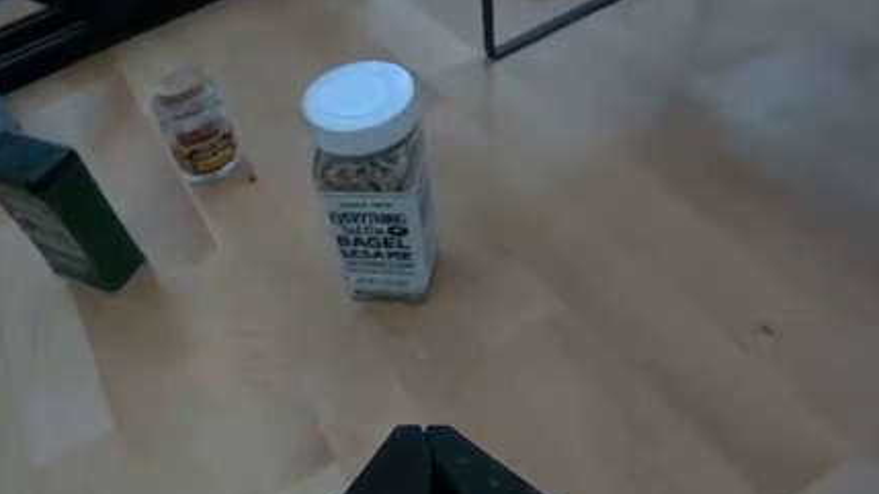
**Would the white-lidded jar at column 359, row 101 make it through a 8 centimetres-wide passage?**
Yes

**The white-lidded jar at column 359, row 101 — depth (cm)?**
25.8

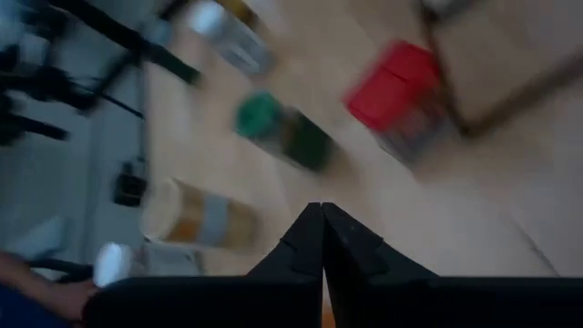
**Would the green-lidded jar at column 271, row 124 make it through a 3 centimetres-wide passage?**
No

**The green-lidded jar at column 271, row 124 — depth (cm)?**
24.0

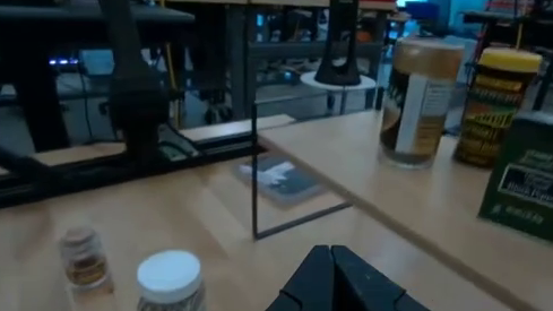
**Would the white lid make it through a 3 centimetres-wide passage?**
No

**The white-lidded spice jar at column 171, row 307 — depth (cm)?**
26.3

